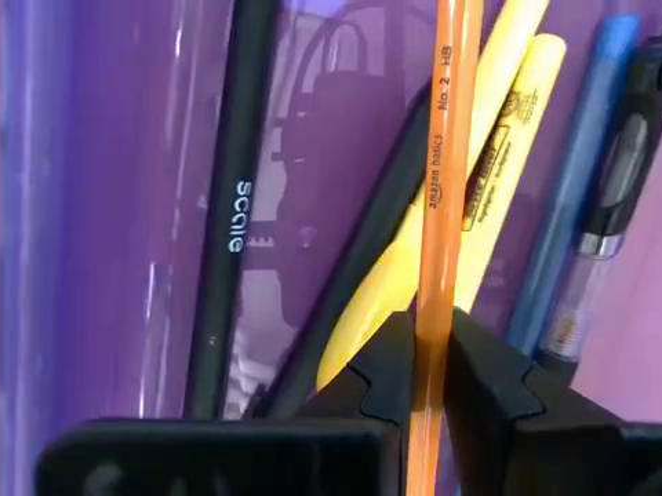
What depth would a depth sensor at the camera report for the point at (135, 376) in meters? Digits only.
0.130

How far is the point at (592, 156) from me, looking through this camera in meters? Digits only.
0.110

Camera-to-point at (130, 217) range in meters? Digits only.
0.121

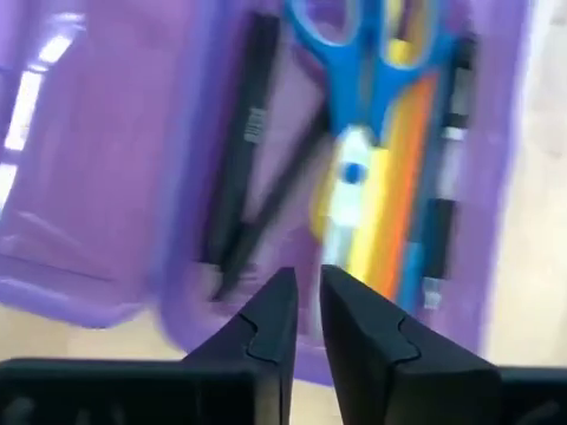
What depth would a depth sensor at the camera report for the point at (447, 380) in meters? Digits only.
0.044

How far is the point at (228, 32) from me, looking through this camera in meters? Digits only.
0.224

Camera-to-point at (534, 80) range in meters? Digits only.
0.218

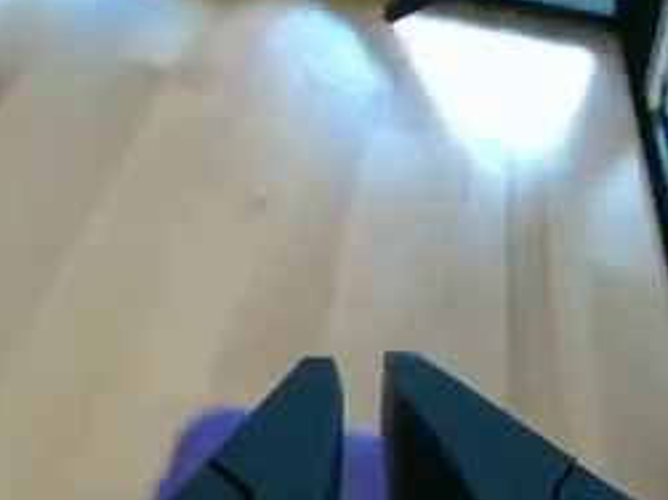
What depth would a depth sensor at the camera report for the point at (600, 179) in meters? Digits only.
0.603

How far is the point at (544, 261) from me, looking through this camera in meters? Digits only.
0.529

Camera-to-point at (357, 192) range in meters? Digits only.
0.541

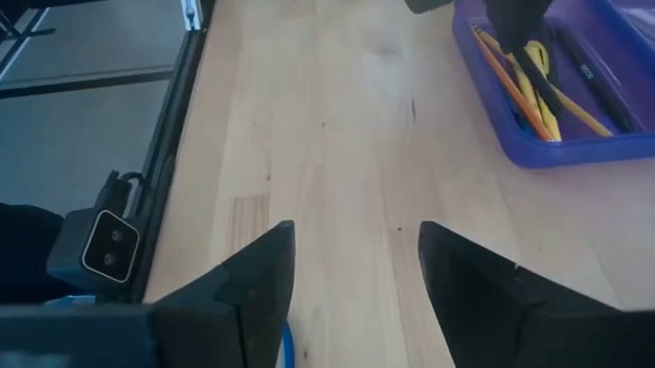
What depth would a depth sensor at the camera report for the point at (428, 45) in meters? Digits only.
0.373

How far is the point at (595, 60) from me, looking through this camera in meters? Digits only.
0.335

Camera-to-point at (140, 68) range in meters? Digits only.
1.629

